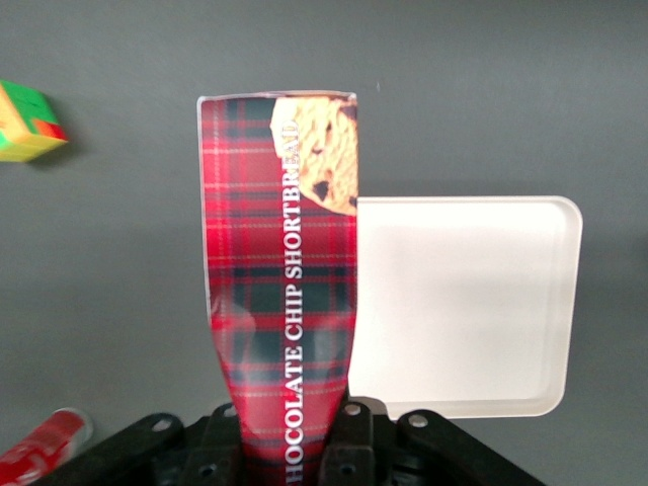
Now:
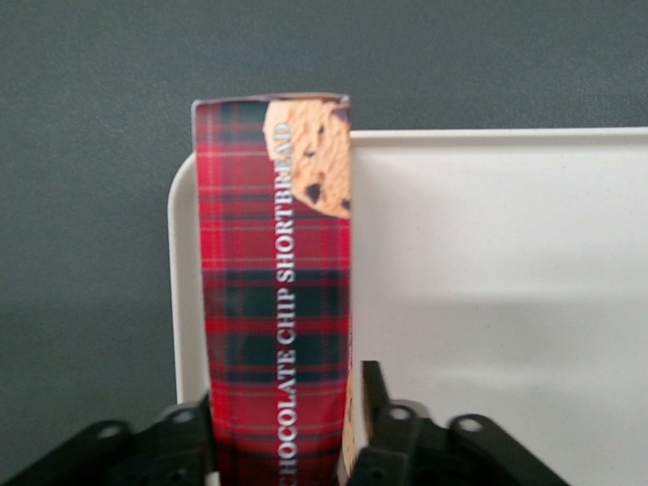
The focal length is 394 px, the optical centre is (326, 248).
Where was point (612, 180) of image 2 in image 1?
[425, 223]
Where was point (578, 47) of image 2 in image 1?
[412, 169]
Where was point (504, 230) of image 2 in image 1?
[381, 243]
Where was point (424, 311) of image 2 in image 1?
hidden
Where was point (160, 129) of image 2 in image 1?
hidden
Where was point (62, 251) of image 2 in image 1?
[200, 249]
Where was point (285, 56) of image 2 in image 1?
hidden
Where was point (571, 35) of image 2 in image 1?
[409, 165]
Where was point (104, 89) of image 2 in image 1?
hidden
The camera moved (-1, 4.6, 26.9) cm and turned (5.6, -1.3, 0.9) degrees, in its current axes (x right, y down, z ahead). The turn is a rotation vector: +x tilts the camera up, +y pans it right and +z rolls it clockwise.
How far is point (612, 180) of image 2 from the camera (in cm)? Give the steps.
In image 1: (425, 223)
Lens distortion: small
Without the rotation = (425, 223) rotated by (-5.6, 1.3, -0.9) degrees = (434, 260)
Disparity in x = 434 - 612 = -178 px
Pixels from centre = 434 - 326 = 108 px
Depth = (focal length * move right - pixels from centre * move ahead) / disparity = (394 * (-1) - 108 * 26.9) / (-178) = (-394 - 2905.2) / (-178) = -3299.2 / (-178) = 18.5 cm
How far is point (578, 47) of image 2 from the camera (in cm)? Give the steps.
In image 1: (412, 169)
Lens distortion: small
Without the rotation = (412, 169) rotated by (-5.6, 1.3, -0.9) degrees = (419, 207)
Disparity in y = 207 - 47 = 160 px
Pixels from centre = 207 - 248 = -41 px
Depth = (focal length * move down - pixels from centre * move ahead) / disparity = (394 * 4.6 - (-41) * 26.9) / 160 = (1812.4 - (-1102.9)) / 160 = 2915.3 / 160 = 18.2 cm
